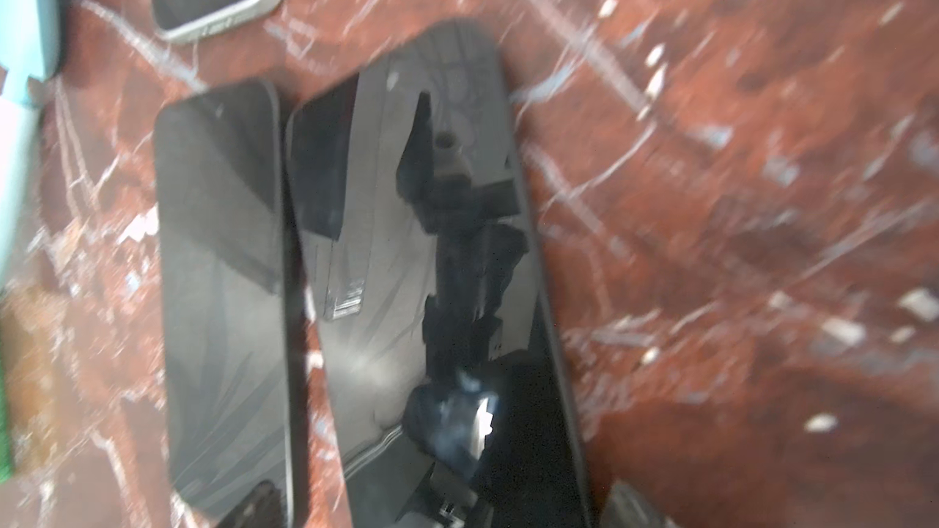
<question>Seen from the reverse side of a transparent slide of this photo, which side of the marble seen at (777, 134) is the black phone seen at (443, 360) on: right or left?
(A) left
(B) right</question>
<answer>(B) right</answer>
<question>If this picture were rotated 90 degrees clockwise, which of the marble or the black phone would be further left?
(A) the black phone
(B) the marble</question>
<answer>(A) the black phone</answer>
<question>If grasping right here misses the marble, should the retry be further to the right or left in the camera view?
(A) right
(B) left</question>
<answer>(A) right</answer>
